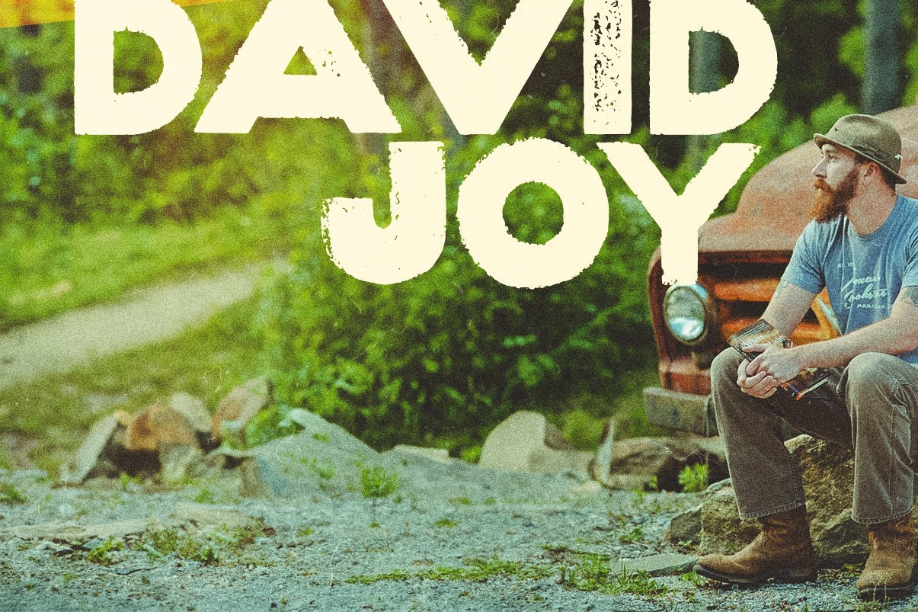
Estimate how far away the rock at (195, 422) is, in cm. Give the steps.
Opposite edges: (170, 397), (210, 448)
Physical size ~ 38.3 cm
Size in the image = sqrt((210 - 170)**2 + (448 - 397)**2) = 65 px
Focal length ~ 1280 px
Distance = focal length * physical size / size in the image = 1280 * 38.3 / 65 = 754.2 cm
